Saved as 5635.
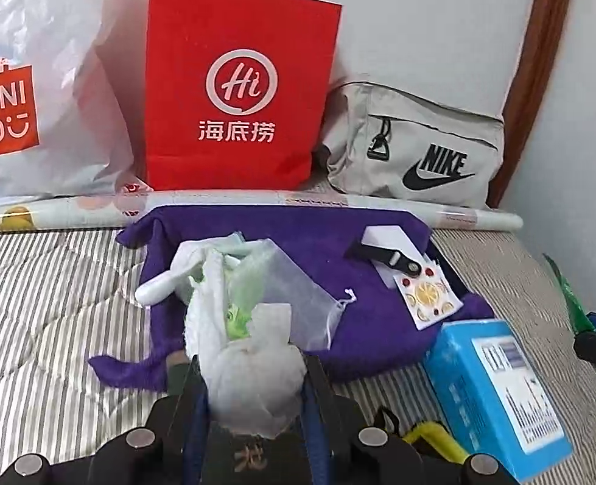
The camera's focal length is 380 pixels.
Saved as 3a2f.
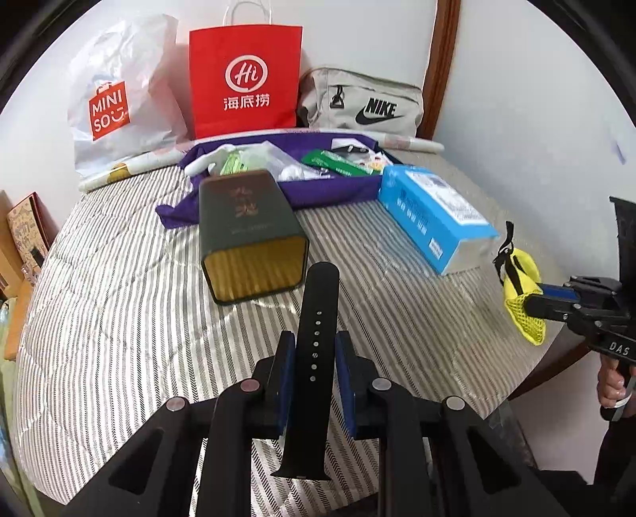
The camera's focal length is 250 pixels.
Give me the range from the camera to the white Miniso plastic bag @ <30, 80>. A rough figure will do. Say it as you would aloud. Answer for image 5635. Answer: eleven inches
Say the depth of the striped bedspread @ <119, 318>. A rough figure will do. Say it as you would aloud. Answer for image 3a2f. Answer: seven inches
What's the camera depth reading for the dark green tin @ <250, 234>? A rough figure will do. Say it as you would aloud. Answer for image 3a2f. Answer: seven inches
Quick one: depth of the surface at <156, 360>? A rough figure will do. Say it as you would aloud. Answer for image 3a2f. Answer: six inches
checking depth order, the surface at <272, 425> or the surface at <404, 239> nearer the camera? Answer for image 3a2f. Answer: the surface at <272, 425>
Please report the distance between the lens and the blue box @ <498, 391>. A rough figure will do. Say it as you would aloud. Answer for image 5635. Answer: ten inches
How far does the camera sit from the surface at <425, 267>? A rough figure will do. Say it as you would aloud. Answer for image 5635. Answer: sixteen inches
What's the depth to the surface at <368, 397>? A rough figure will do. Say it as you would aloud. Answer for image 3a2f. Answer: three inches
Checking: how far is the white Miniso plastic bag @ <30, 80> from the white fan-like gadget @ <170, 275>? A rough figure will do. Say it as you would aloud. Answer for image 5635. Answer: ten inches
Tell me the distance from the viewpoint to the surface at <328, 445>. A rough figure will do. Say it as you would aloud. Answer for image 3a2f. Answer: five inches
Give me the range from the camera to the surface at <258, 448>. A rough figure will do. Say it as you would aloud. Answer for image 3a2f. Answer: five inches
